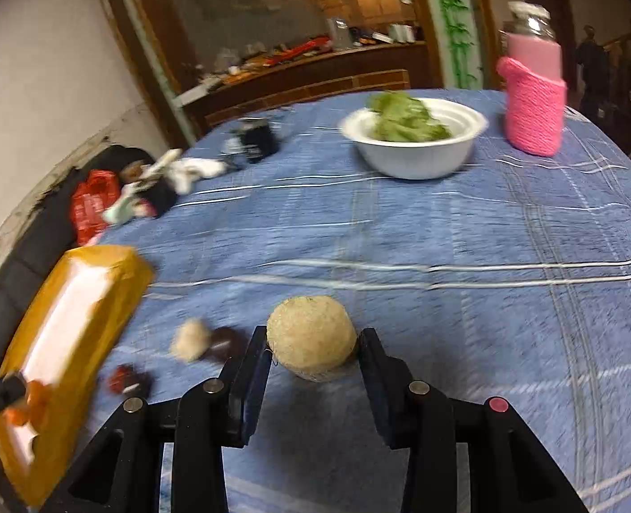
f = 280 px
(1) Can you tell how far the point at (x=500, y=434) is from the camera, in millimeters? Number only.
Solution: 49
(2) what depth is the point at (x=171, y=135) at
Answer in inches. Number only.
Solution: 55.4
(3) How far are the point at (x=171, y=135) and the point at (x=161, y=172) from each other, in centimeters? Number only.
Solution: 138.9
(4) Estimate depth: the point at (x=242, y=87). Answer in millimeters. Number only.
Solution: 1021
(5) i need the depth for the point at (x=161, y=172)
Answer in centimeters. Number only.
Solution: 35.4
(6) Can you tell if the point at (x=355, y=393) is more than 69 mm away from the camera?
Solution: Yes
